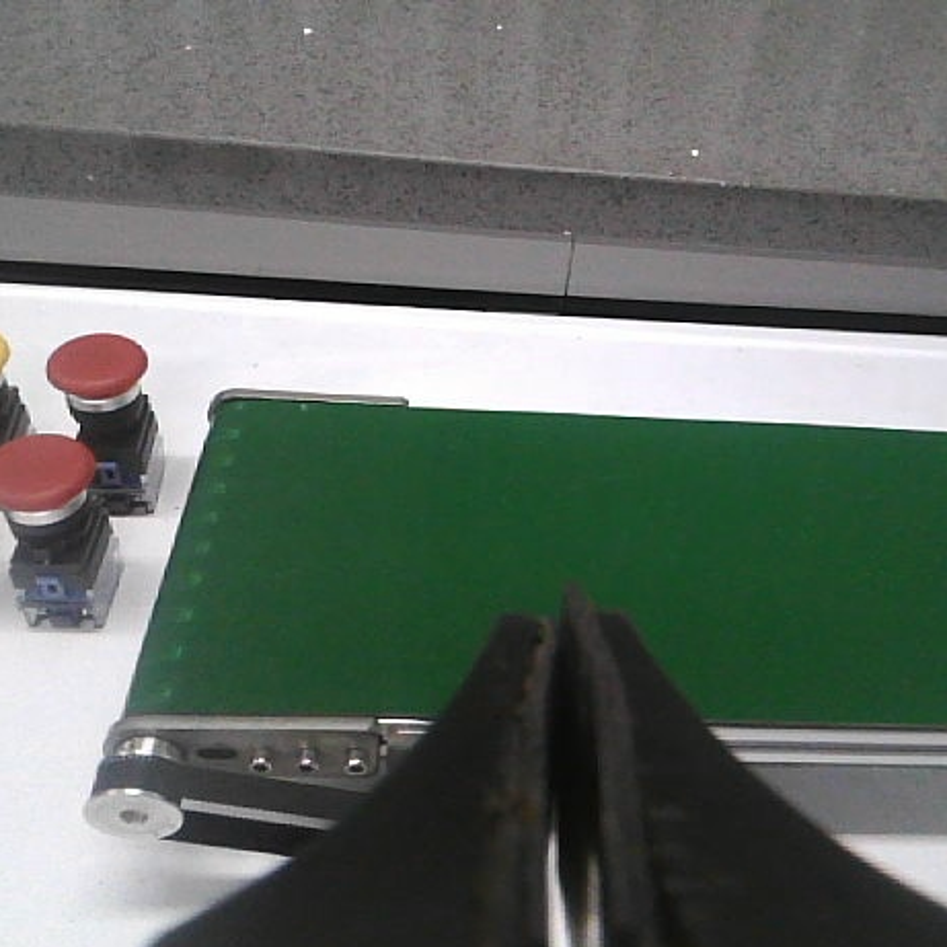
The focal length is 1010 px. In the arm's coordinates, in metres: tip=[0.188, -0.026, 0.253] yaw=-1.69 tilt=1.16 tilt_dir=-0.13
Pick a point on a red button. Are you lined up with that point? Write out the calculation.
Red button: pixel (95, 368)
Going straight down, the gripper lands: below the image
Gap right in the image: about -0.176 m
Gap up in the image: about 0.259 m
Image right, in the arm's axes = (cos(yaw), sin(yaw)) = (cos(-1.69), sin(-1.69)) = (-0.119, -0.993)
Image up, in the arm's axes = (-sin(yaw), cos(yaw)) = (0.993, -0.119)
Move = gap right * image right + gap up * image up = -0.176 * (-0.119, -0.993) + 0.259 * (0.993, -0.119) = (0.278, 0.144) m
New position = tip + move = (0.188, -0.026) + (0.278, 0.144) = (0.466, 0.118) m
Distance to move = sqrt(0.278^2 + 0.144^2) = 0.313 m
Lined up (within 0.02 m)? 0.313 >= 0.02, so no
